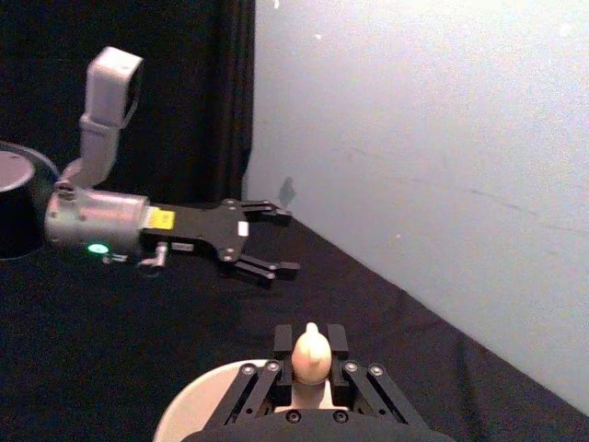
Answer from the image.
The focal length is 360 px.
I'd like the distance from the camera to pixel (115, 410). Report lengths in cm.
The camera is 30.8cm from pixel (115, 410).
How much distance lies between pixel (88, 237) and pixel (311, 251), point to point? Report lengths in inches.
Around 15.8in.
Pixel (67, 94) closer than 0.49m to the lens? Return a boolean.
False
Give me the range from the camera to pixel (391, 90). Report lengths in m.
Somewhere near 0.551m.
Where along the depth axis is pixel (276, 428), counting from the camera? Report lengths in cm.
Approximately 9.3cm.
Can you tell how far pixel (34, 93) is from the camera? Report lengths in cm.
Estimated at 75.6cm.
